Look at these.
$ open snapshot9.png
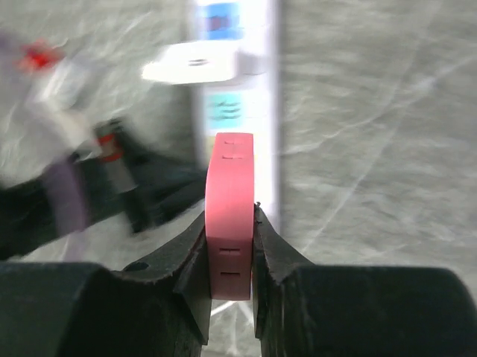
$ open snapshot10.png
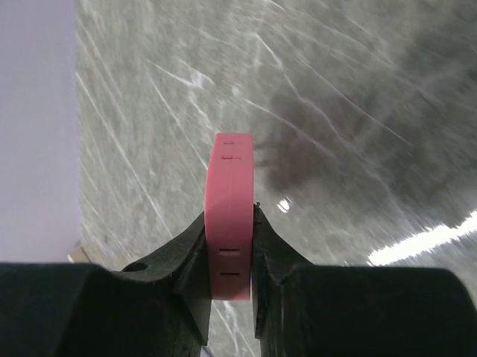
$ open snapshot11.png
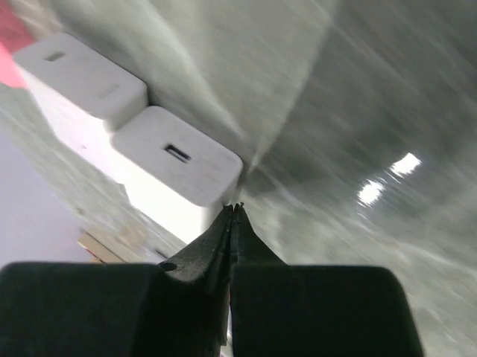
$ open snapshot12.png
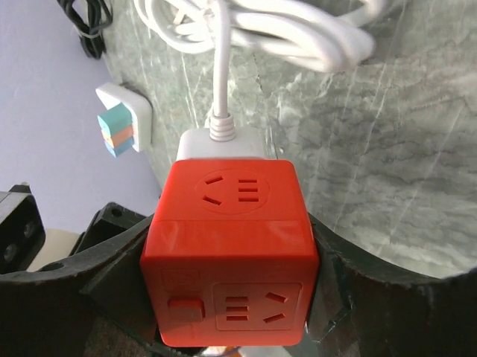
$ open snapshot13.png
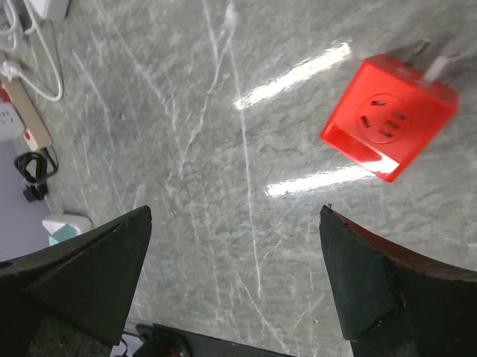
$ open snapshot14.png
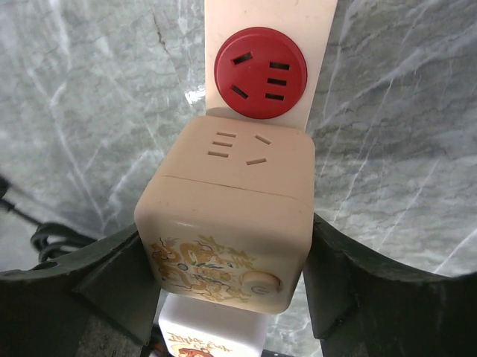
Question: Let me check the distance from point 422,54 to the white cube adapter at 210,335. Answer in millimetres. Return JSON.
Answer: {"answer_mm": 160}

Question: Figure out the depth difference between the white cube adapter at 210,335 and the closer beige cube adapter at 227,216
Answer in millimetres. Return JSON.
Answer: {"answer_mm": 54}

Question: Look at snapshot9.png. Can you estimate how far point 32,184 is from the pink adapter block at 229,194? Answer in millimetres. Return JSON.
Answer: {"answer_mm": 203}

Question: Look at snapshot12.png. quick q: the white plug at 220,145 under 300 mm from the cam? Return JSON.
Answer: {"answer": true}

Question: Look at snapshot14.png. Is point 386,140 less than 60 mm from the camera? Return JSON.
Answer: {"answer": false}

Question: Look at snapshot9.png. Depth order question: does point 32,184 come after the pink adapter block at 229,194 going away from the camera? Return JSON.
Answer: {"answer": true}

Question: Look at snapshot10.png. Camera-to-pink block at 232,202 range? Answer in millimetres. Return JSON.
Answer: {"answer_mm": 104}

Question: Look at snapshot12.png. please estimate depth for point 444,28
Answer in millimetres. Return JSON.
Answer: {"answer_mm": 110}

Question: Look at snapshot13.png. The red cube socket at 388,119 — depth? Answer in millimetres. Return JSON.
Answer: {"answer_mm": 176}

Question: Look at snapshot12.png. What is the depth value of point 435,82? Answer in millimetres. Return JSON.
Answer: {"answer_mm": 121}

